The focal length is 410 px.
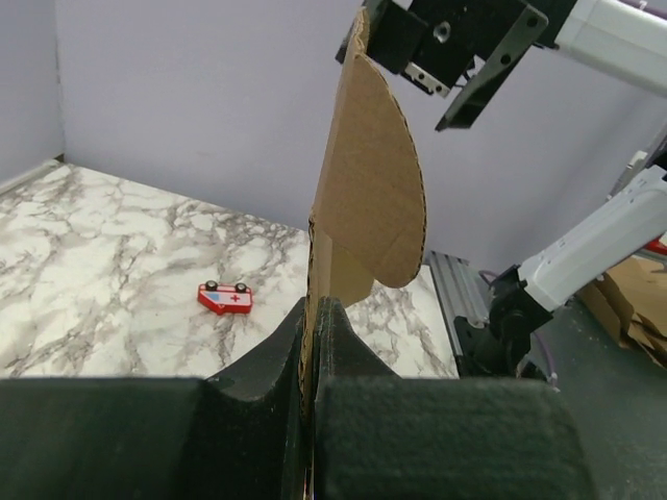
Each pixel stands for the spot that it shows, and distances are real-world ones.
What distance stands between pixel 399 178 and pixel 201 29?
2.286 ft

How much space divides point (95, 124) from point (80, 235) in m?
0.285

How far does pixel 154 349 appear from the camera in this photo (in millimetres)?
457

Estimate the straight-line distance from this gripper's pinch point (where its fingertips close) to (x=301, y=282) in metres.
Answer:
0.500

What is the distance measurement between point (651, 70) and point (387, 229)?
1.402ft

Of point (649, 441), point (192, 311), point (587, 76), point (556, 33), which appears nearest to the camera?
point (556, 33)

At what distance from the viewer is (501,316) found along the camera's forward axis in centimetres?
53.7

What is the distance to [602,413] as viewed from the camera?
59.3 centimetres

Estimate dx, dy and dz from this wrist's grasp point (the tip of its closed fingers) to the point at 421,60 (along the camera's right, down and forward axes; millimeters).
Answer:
(85, -199, 228)

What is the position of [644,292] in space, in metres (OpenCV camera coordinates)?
(0.610, 0.073, 0.802)

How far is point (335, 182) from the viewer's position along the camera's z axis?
113 millimetres

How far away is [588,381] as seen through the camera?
2.122ft

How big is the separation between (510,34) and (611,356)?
0.649m

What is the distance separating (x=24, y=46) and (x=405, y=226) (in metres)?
0.768

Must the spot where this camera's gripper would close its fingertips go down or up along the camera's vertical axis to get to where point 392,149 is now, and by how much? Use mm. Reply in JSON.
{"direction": "up", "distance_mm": 46}

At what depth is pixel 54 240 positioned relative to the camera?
55.6 cm

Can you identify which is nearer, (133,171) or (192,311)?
(192,311)

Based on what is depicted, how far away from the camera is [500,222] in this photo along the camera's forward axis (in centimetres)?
81.9

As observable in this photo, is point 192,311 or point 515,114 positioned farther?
point 515,114

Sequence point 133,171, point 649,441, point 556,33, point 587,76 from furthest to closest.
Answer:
point 133,171 > point 587,76 > point 649,441 > point 556,33

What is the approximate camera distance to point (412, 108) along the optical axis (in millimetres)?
714

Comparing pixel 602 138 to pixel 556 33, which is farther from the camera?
pixel 602 138

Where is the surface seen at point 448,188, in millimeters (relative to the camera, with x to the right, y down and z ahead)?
(214, -130, 786)

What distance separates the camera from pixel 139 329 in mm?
473

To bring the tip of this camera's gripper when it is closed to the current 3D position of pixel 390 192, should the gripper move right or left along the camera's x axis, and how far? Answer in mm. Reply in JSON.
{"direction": "right", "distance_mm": 21}

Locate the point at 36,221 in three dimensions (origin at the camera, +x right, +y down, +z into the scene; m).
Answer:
(-0.430, -0.049, 0.578)

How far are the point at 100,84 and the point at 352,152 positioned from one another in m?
0.784
